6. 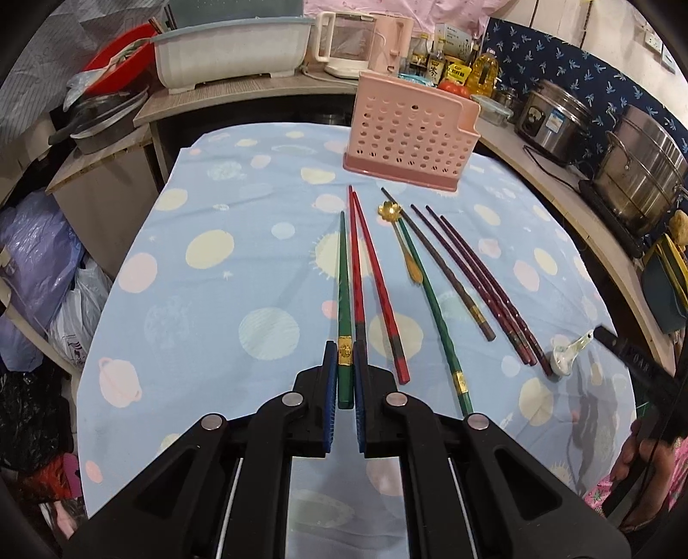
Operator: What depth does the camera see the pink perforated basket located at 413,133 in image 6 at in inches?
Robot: 12.2
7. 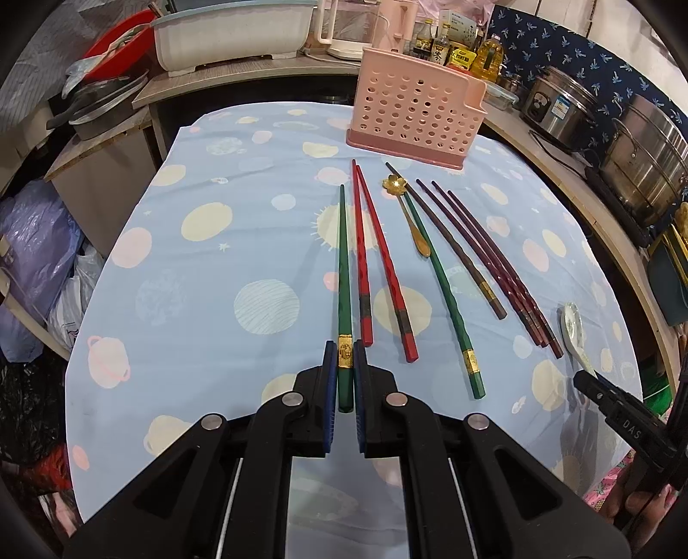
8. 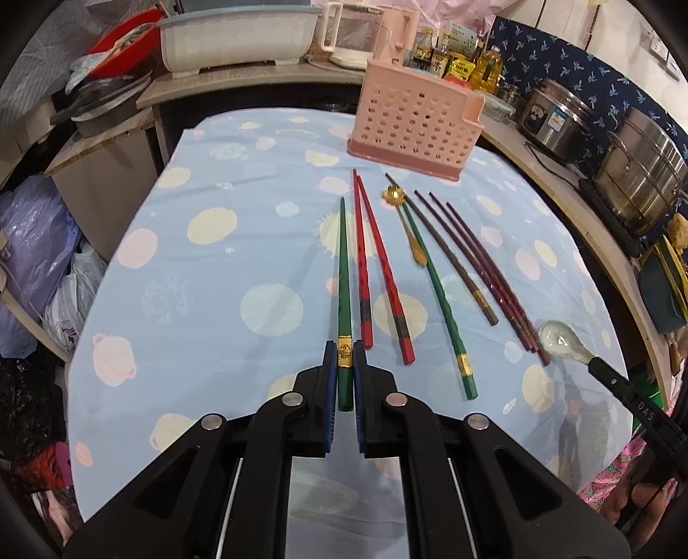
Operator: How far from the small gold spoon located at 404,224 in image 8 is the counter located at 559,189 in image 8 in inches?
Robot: 19.8
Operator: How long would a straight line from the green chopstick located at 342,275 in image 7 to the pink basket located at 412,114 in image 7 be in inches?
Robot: 9.8
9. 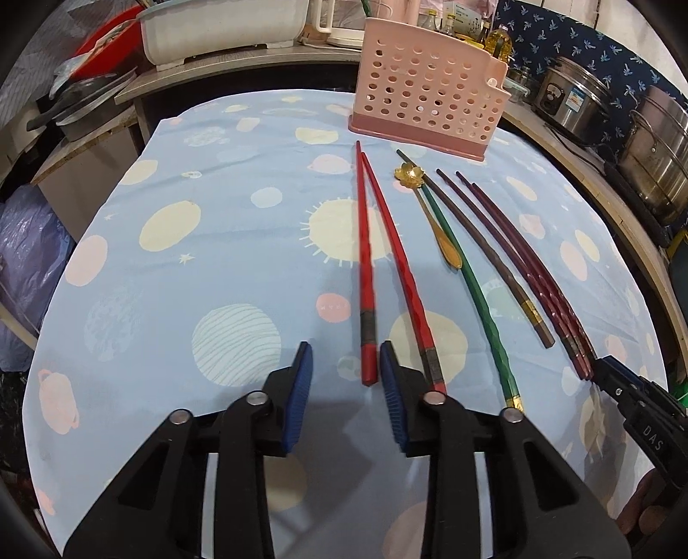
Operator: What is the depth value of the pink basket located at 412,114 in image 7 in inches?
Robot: 11.5
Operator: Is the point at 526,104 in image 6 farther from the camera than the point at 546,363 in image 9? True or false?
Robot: true
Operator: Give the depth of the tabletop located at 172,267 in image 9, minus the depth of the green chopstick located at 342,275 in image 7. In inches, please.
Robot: -2.6
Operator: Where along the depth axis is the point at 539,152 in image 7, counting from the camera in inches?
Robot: 18.5
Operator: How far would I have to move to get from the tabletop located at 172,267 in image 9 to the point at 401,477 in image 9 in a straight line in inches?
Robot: 7.0
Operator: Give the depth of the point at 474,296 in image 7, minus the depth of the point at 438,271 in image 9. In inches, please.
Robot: 2.1
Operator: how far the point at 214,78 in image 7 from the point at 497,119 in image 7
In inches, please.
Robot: 27.6
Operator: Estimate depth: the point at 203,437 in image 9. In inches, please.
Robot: 2.5
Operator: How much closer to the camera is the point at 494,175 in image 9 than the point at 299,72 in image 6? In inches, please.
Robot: 12.1
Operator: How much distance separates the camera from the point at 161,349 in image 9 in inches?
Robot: 4.5
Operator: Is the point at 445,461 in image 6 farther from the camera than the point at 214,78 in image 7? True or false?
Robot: false
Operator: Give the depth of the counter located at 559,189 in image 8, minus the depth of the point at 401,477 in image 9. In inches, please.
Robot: 14.0
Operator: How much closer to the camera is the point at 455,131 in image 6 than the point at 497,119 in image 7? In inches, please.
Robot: 9.3
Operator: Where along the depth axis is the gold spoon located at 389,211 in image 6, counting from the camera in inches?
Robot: 11.9
